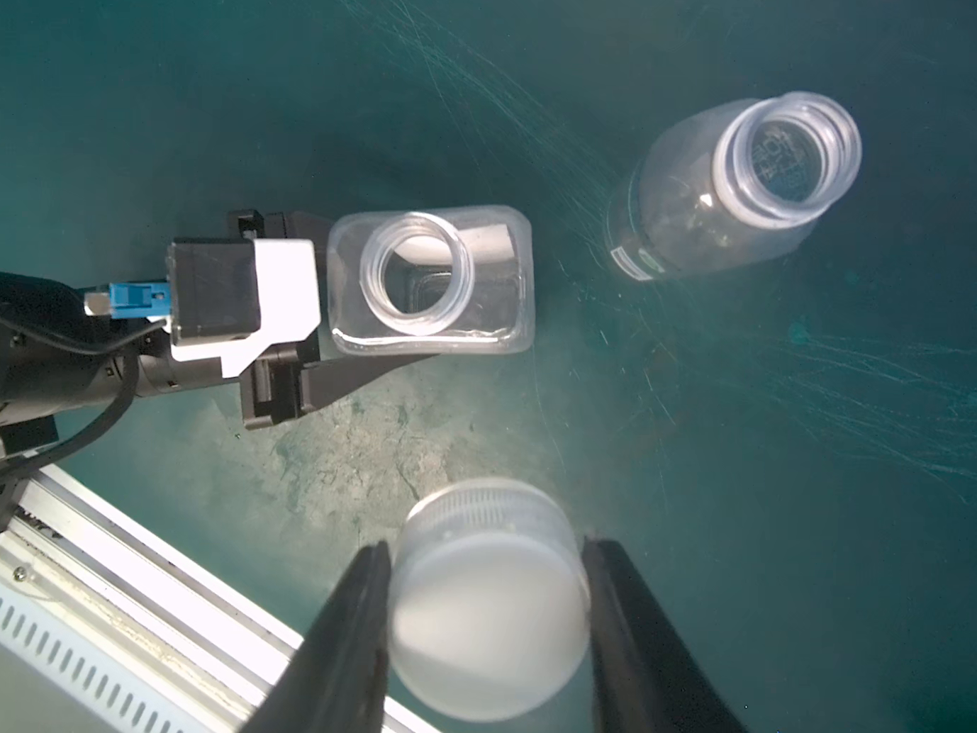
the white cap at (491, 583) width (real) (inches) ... 1.4
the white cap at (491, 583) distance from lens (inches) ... 3.3
